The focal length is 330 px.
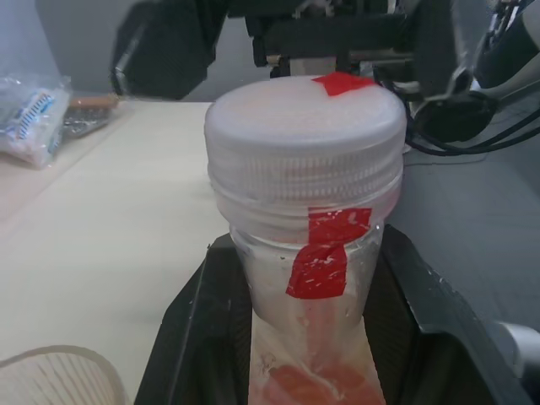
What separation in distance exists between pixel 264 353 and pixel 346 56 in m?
0.098

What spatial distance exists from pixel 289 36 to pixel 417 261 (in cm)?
8.8

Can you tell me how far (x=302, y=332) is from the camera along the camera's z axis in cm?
7.2

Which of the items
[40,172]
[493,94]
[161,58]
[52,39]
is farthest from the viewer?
[52,39]

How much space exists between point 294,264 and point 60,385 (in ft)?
0.425

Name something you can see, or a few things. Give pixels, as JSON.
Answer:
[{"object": "cap", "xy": [305, 135]}]

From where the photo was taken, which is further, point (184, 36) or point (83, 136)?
point (83, 136)

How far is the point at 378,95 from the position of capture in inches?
2.39

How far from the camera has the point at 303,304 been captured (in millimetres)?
65

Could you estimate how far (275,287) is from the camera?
6.6 centimetres

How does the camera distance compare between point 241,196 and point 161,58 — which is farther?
point 161,58

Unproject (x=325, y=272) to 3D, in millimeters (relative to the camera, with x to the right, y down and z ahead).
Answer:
(10, 13, 61)

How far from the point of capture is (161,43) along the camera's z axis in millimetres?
79

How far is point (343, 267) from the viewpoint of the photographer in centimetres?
6.1

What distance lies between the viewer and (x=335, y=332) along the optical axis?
0.072 metres

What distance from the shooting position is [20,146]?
418mm

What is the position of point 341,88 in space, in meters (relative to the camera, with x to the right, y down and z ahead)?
(0.014, -0.022, 0.064)

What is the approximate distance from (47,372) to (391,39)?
0.177 m
